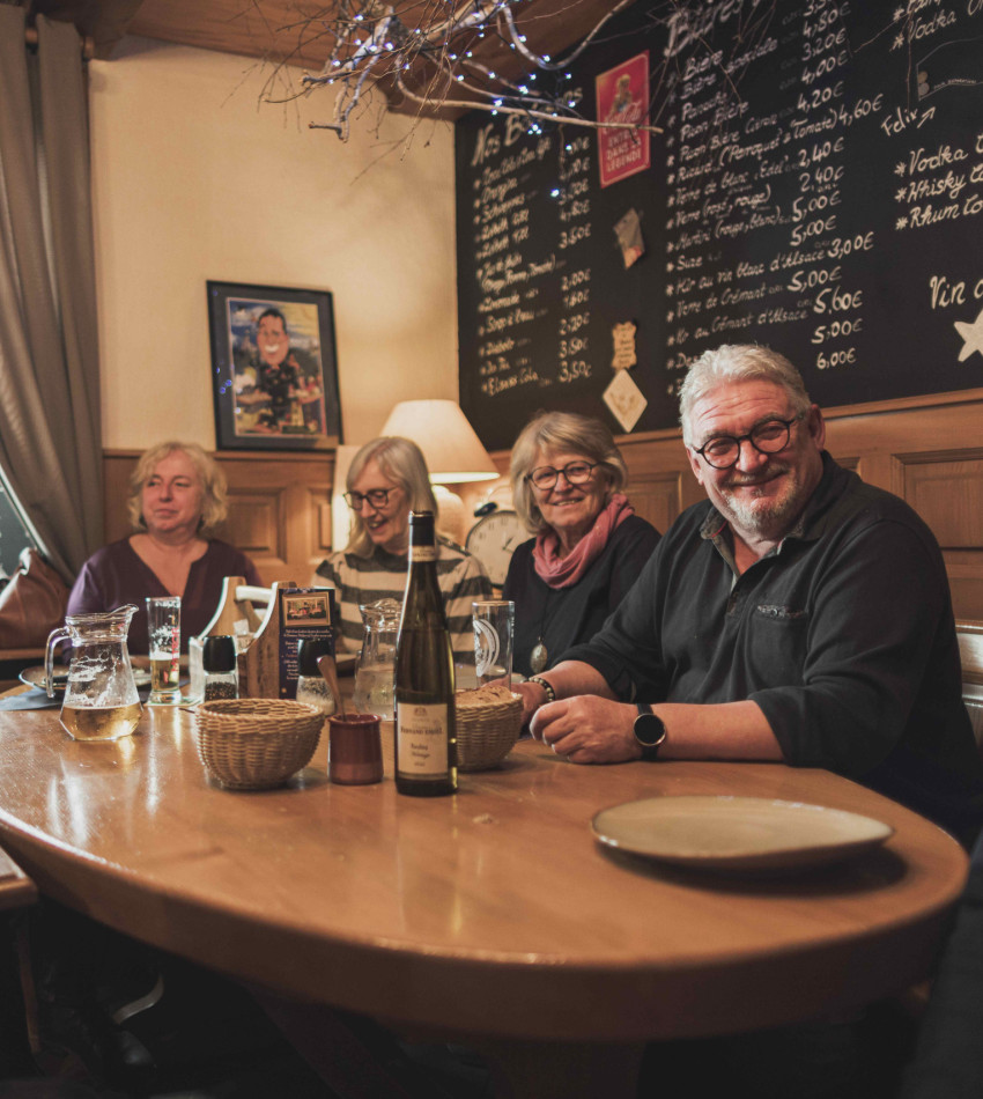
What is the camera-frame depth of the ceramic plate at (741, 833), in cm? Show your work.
Edges: (592, 833), (891, 833)
True span across the view ≈ 28.3 cm
Span in the image = 891 - 592 = 299 px
Focal length ≈ 990 px
Distance from the camera = focal length × true span / span in the image = 990 × 28.3 / 299 = 93.7 cm
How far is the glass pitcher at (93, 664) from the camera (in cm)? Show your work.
Edges: (93, 613), (93, 741)
True span across the view ≈ 19.1 cm
Span in the image = 741 - 613 = 128 px
Distance from the camera = focal length × true span / span in the image = 990 × 19.1 / 128 = 147.7 cm
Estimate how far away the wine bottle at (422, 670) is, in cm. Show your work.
Edges: (426, 510), (426, 794)
True span across the view ≈ 33.8 cm
Span in the image = 794 - 510 = 284 px
Distance from the camera = focal length × true span / span in the image = 990 × 33.8 / 284 = 117.8 cm
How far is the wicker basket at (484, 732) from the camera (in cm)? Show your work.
Edges: (489, 682), (489, 768)
True span across the view ≈ 11.2 cm
Span in the image = 768 - 682 = 86 px
Distance from the camera = focal length × true span / span in the image = 990 × 11.2 / 86 = 128.9 cm
